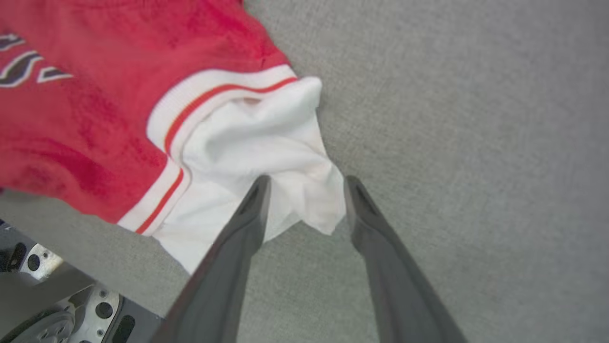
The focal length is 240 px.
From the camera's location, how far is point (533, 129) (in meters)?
0.137

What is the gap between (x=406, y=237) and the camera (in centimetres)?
13.4

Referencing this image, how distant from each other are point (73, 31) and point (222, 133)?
0.106 meters

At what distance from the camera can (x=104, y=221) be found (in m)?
0.138

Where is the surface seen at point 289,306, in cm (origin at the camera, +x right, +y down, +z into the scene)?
(-0.9, 8.2, 13.8)

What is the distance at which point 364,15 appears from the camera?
134 mm

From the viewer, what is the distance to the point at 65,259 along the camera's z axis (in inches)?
5.48

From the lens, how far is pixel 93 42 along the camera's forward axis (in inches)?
4.45

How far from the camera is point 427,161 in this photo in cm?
13.5

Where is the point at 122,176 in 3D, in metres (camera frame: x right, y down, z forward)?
(-0.103, 0.004, 0.128)

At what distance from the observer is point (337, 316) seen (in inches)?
5.43

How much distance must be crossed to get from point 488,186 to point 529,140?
0.129 feet

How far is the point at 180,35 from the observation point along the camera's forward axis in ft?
0.410

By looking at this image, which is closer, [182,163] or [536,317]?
[182,163]

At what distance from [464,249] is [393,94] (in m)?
0.100

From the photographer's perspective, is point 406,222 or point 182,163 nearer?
point 182,163

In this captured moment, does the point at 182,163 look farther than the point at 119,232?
No

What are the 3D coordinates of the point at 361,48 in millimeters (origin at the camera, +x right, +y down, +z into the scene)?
(33, -70, 133)

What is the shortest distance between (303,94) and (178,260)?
11.7cm

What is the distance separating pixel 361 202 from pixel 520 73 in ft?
0.458

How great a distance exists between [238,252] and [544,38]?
0.216 meters
